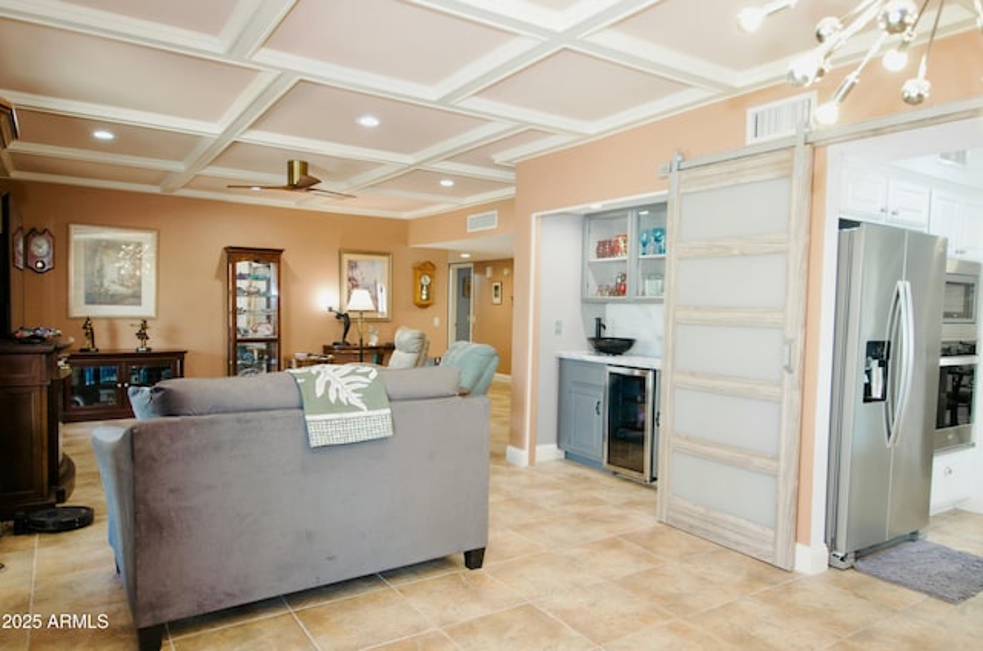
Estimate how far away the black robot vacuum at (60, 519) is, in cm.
361.5
